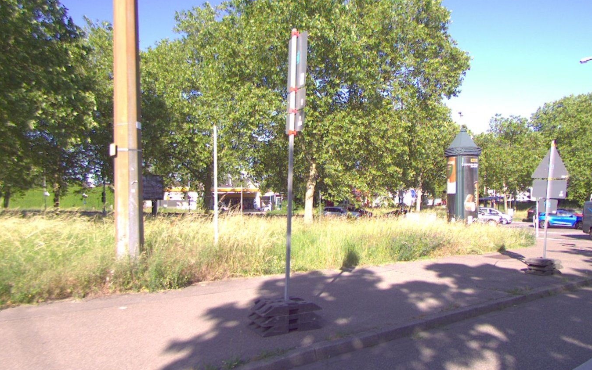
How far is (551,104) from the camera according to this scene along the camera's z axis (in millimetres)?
80704

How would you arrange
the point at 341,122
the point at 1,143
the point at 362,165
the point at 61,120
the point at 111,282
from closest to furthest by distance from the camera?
the point at 111,282 < the point at 61,120 < the point at 1,143 < the point at 341,122 < the point at 362,165

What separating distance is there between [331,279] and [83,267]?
170 inches

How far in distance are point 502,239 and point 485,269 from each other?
224 inches

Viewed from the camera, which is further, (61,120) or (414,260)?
(61,120)

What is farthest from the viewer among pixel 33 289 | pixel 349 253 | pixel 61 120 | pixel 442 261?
pixel 61 120

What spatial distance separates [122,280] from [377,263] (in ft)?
19.7

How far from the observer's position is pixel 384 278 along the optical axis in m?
8.59

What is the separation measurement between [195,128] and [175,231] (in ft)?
77.9

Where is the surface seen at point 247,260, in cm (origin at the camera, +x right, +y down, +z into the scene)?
(-99, 147, 862)

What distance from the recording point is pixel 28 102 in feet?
51.0

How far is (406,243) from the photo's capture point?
11.5 m

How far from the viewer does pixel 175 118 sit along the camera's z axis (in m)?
31.1

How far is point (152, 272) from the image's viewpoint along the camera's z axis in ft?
22.7

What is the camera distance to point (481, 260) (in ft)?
37.7

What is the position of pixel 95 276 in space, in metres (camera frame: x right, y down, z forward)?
(-3.15, 1.38, 6.68)

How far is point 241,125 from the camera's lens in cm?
3020

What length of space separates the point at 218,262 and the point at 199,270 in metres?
0.43

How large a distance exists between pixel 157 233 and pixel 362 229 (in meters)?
5.41

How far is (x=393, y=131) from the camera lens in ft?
88.2

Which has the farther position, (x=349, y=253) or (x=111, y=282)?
(x=349, y=253)

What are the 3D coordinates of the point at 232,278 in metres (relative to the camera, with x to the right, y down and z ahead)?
(-1.17, 1.67, 7.99)

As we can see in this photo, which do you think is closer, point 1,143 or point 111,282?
point 111,282
